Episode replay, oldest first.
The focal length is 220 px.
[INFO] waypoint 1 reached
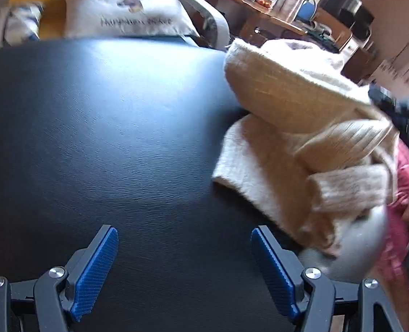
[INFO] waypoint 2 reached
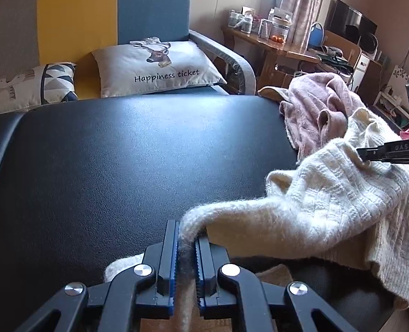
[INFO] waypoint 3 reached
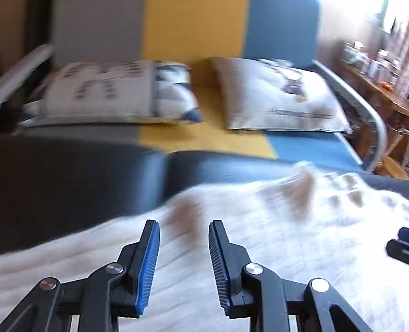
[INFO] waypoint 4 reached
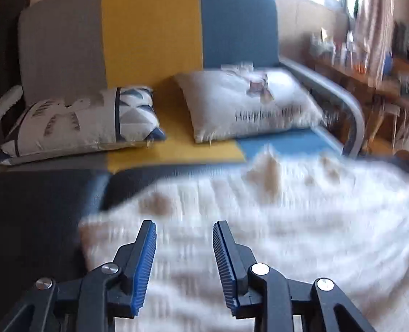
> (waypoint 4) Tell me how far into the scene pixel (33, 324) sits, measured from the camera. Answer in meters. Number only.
0.039
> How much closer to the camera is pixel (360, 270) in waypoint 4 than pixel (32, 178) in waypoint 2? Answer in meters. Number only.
0.098
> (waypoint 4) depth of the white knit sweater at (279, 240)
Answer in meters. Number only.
0.167
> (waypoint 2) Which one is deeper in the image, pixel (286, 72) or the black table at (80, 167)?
pixel (286, 72)
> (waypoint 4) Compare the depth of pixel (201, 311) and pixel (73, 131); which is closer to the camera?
pixel (201, 311)
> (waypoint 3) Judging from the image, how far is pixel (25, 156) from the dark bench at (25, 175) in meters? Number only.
0.037
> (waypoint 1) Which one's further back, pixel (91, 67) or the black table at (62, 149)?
pixel (91, 67)
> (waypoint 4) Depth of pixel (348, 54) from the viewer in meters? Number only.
0.995
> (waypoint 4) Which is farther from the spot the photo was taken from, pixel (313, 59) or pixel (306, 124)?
pixel (313, 59)
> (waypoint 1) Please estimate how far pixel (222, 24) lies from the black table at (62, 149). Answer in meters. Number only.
0.714
